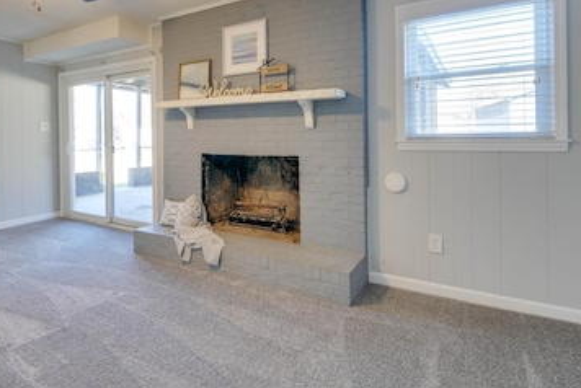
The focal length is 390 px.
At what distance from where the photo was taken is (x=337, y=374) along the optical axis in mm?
2153

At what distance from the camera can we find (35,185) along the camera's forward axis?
475cm

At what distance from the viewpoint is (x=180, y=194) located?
4.02 meters

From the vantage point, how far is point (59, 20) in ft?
11.7

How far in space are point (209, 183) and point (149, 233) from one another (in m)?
0.79

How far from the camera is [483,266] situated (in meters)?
3.05

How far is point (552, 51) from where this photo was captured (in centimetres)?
267

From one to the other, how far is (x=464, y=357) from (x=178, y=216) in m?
2.48

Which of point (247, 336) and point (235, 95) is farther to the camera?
point (235, 95)

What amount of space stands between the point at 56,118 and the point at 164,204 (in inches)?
96.4

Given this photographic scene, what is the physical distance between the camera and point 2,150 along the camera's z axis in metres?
4.28

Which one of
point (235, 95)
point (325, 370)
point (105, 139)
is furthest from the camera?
point (105, 139)

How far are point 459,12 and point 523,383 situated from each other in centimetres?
224

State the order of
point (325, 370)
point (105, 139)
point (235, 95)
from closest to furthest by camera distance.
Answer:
point (325, 370), point (235, 95), point (105, 139)

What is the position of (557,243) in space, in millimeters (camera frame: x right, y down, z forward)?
(1606, 263, 2861)

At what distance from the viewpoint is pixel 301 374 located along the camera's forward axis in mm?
2123

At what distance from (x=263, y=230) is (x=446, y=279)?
1.53 m

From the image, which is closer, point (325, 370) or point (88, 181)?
point (325, 370)

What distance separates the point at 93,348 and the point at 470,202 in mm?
2607

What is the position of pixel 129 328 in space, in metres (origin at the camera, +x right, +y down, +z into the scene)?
(-1.01, 0.81, 2.37)

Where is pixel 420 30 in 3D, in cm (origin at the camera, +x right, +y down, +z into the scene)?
(92, -124, 293)

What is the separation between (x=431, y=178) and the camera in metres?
3.08

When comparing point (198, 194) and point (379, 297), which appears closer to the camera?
point (379, 297)
